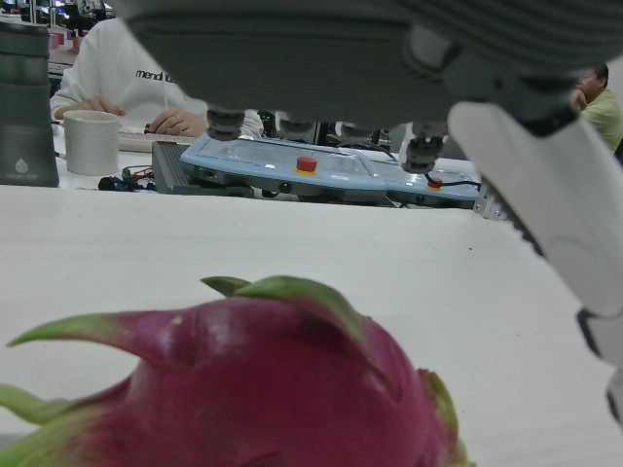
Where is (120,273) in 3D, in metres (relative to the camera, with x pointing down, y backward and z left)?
(0.032, -0.335, 0.144)

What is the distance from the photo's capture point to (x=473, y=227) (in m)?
0.564

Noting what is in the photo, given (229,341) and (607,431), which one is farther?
(607,431)

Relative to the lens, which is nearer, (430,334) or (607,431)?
(607,431)

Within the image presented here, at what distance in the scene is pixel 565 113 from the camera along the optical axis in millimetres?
82

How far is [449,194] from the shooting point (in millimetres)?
774

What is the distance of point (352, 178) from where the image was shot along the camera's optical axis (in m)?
0.644

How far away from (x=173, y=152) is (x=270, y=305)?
61.4 cm

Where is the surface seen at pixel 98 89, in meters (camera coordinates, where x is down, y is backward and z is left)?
(-0.373, -1.184, 0.564)

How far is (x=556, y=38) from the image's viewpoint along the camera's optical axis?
7.1cm

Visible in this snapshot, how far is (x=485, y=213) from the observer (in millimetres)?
601

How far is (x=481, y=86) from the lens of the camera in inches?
3.24

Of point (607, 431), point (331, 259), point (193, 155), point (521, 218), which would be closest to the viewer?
point (521, 218)

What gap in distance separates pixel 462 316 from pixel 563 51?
0.317 m

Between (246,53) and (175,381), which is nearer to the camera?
(246,53)

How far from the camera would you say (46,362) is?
24.2 centimetres

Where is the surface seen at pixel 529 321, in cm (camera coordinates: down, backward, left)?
(7.5, -37.3, -17.9)

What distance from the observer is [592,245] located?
0.081 metres

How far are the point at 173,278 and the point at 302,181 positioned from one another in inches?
11.66

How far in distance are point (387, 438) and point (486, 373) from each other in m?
0.183

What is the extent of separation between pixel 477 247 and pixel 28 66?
2.019 feet

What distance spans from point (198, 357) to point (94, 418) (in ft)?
0.123

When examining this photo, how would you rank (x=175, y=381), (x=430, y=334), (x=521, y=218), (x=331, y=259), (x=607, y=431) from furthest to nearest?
1. (x=331, y=259)
2. (x=430, y=334)
3. (x=607, y=431)
4. (x=175, y=381)
5. (x=521, y=218)
